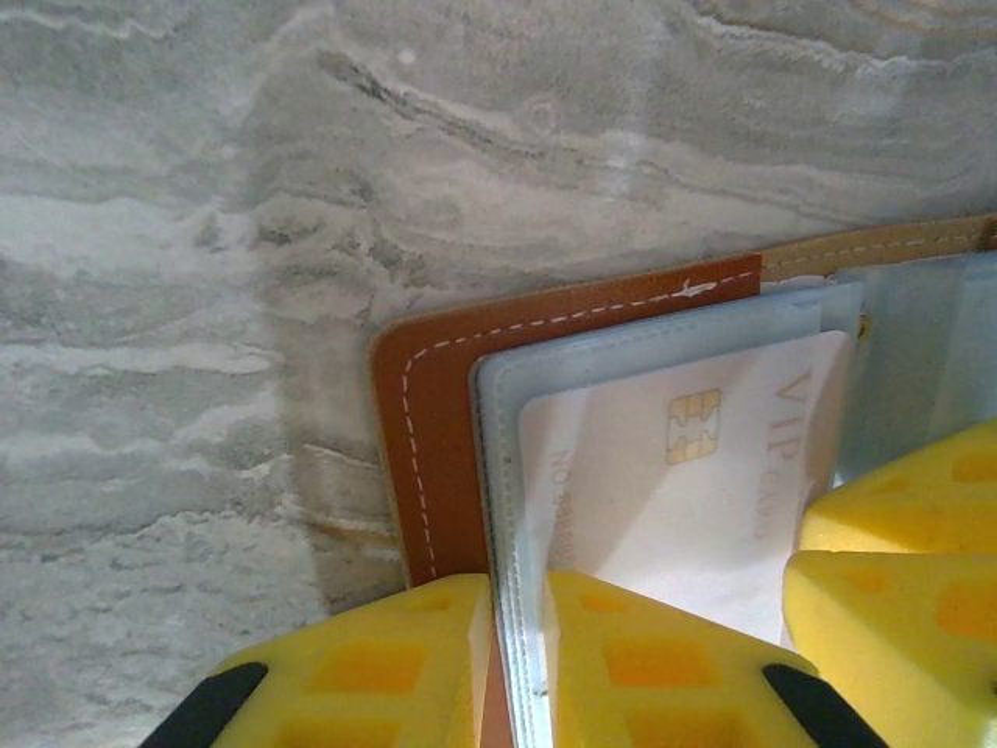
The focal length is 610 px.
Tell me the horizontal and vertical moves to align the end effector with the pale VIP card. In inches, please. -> Right: 0.9 inches and up: 0.7 inches
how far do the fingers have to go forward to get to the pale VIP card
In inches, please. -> 0.3 inches
